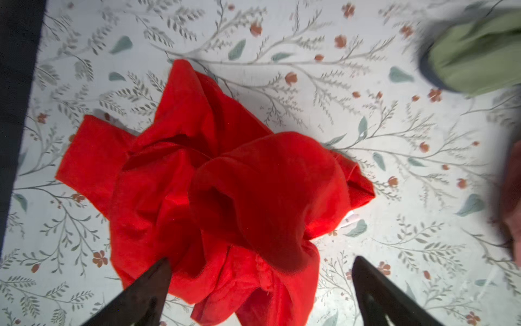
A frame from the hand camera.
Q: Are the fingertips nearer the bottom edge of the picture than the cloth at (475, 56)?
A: Yes.
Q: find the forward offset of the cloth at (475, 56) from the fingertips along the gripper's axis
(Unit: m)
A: Roughly 0.145 m ahead of the tips.
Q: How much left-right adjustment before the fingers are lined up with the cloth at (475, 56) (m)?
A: From here, 0.218 m right.
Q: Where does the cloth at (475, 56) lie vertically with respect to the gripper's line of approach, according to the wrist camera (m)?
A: You need 0.095 m up.
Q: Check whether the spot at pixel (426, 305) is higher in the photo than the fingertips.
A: No.
